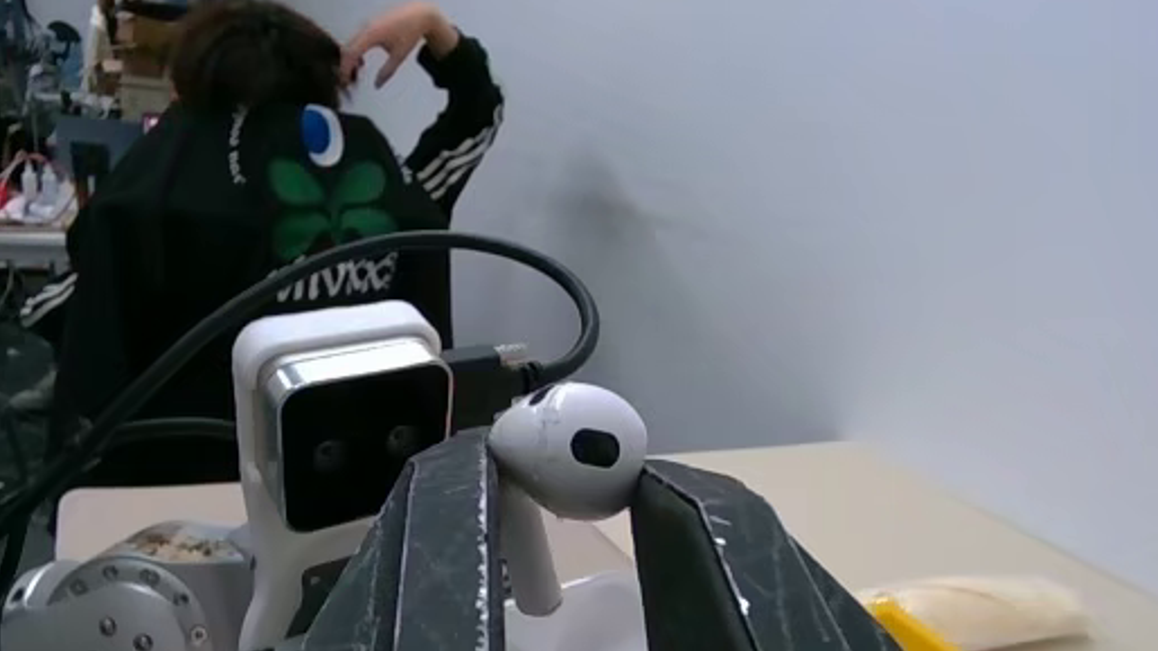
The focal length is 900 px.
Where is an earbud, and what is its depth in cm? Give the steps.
Location: (568, 442)
Edges: (528, 400), (630, 502)
Span in pixels = √((630 - 528)² + (502 - 400)²) = 144 px
Actual span ≈ 1.7 cm
Depth = focal length · actual span / span in pixels = 900 · 1.7 / 144 = 10.6 cm
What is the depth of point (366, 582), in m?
0.070
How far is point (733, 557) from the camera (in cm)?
7.2
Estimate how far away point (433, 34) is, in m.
1.122
